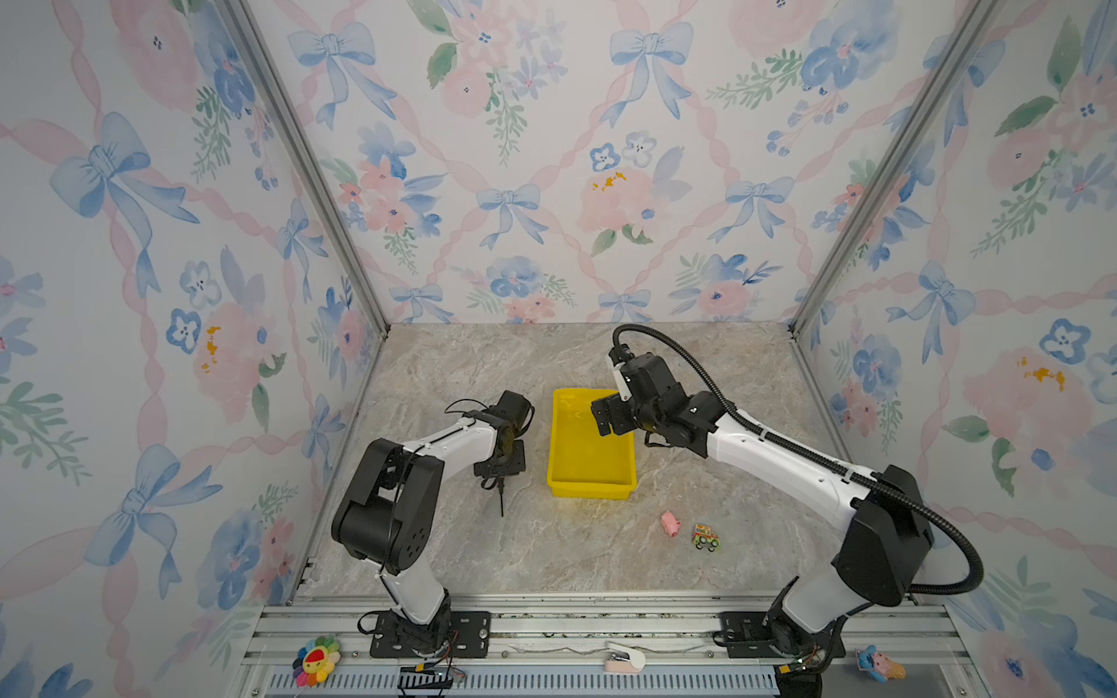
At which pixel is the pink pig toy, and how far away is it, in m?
(668, 521), 0.860 m
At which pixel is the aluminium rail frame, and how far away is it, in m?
(541, 645), 0.754 m
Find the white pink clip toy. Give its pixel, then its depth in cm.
(621, 659), 71.7 cm
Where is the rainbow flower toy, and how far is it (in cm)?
(318, 658), 72.0 cm
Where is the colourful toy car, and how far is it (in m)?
(702, 536), 0.840 m
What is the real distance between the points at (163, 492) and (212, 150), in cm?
50.1
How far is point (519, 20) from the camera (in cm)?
73.0
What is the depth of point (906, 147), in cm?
84.2
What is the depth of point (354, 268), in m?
1.073
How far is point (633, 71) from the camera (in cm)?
79.1
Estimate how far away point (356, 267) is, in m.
1.076
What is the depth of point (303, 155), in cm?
85.9
